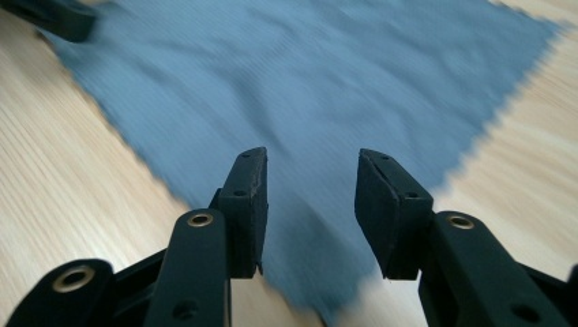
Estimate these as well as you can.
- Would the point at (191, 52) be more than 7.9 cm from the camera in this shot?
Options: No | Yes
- Yes
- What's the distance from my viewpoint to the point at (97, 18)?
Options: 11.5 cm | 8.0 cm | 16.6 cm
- 16.6 cm
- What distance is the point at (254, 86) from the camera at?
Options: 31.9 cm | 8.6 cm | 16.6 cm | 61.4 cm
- 16.6 cm
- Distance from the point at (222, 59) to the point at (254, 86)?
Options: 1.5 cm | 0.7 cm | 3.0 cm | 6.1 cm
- 3.0 cm
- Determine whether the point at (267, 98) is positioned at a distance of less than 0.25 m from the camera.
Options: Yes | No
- Yes
